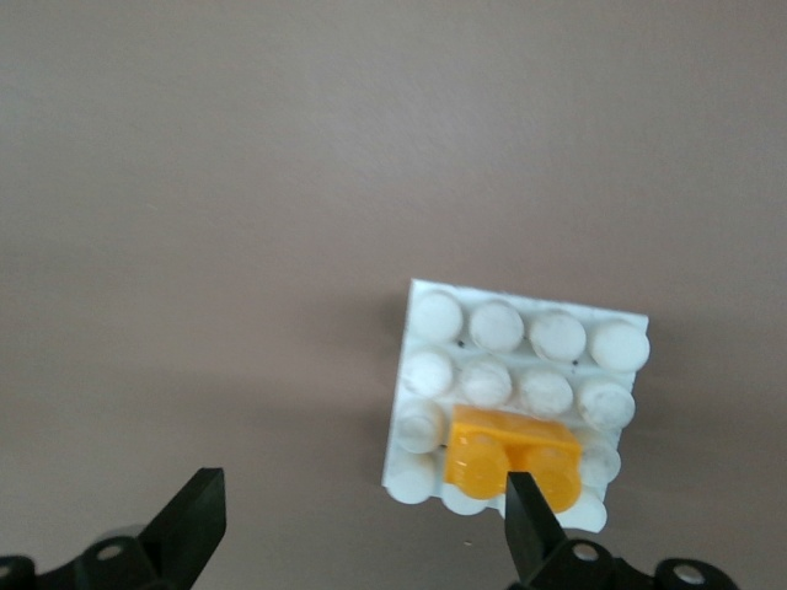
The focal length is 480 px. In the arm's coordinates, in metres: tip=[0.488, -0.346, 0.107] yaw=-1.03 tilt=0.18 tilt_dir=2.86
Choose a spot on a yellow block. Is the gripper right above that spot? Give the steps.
Yellow block: at (515, 459)
Going straight down, the gripper lands at: (401, 378)
Gap right in the image ≈ 0.057 m
Gap up in the image ≈ -0.027 m
Image right, in the arm's axes = (cos(yaw), sin(yaw)) = (cos(-1.03), sin(-1.03)) = (0.515, -0.857)
Image up, in the arm's axes = (-sin(yaw), cos(yaw)) = (0.857, 0.515)
Move = gap right × image right + gap up × image up = 0.057 × (0.515, -0.857) + (-0.027) × (0.857, 0.515) = (0.006, -0.063) m
Target = tip + move = (0.488, -0.346) + (0.006, -0.063) = (0.494, -0.409) m
Distance to move = √(0.006² + (-0.063)²) = 0.063 m
Lined up (within 0.02 m)? 0.063 ≥ 0.02, so no
